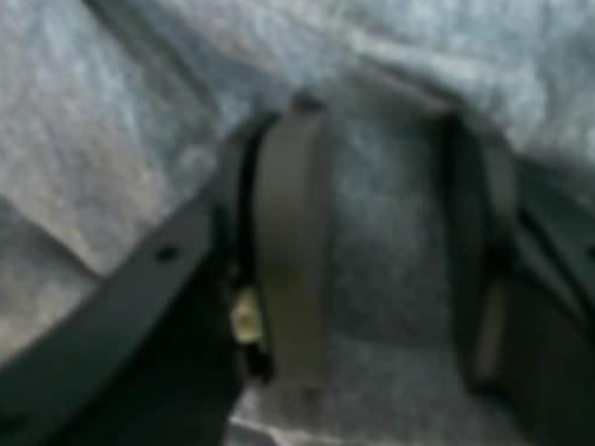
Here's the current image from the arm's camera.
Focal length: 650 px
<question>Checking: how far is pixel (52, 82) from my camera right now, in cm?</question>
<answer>about 13.6 cm</answer>
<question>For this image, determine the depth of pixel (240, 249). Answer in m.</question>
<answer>about 0.095 m</answer>
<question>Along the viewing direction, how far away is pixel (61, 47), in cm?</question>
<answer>about 13.4 cm</answer>
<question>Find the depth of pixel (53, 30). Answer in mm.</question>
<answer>about 134 mm</answer>
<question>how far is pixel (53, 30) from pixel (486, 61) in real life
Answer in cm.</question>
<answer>about 8.5 cm</answer>
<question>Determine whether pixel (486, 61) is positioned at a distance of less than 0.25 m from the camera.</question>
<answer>yes</answer>
